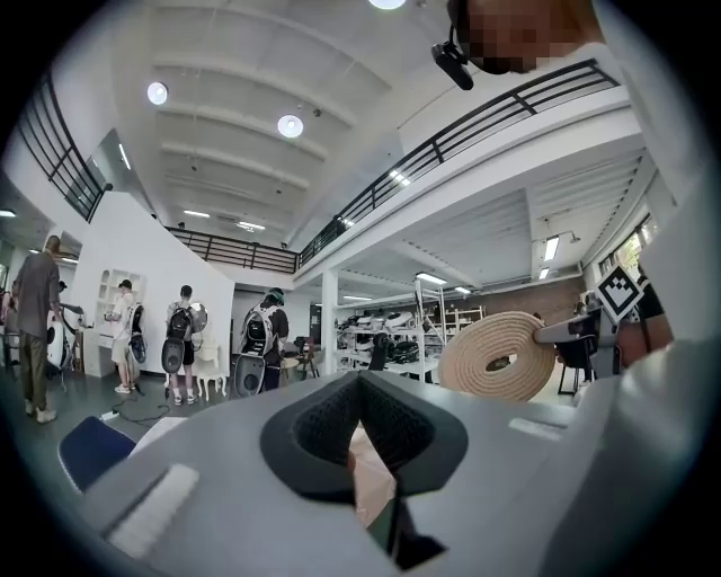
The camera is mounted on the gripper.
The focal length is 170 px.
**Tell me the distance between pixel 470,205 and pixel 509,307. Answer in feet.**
19.3 ft.

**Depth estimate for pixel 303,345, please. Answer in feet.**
18.4 ft.

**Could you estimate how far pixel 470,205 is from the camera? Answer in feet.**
4.9 ft.

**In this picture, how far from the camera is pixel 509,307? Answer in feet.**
16.7 ft.

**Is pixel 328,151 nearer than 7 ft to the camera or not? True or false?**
False.

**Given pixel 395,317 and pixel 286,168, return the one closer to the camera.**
Pixel 395,317.

